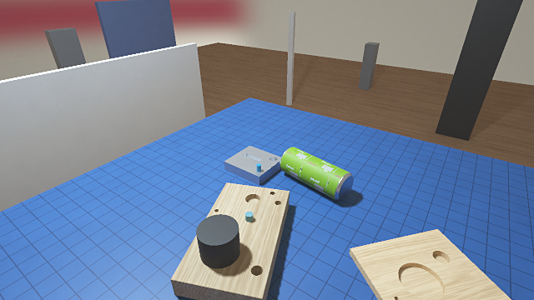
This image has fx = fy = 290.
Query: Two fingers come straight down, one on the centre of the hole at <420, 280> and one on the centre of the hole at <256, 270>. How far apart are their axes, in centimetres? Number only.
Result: 20.2
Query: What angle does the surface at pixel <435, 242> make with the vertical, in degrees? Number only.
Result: 90
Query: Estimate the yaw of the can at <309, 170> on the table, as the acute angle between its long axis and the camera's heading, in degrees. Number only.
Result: 44
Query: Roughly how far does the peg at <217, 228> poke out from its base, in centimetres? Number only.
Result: 4.0
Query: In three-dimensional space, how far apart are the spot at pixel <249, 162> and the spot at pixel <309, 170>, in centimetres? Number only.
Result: 12.9
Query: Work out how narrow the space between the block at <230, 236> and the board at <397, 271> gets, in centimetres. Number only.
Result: 9.9
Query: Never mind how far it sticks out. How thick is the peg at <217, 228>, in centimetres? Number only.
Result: 5.2
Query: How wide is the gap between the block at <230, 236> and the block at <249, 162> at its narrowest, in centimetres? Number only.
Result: 4.2
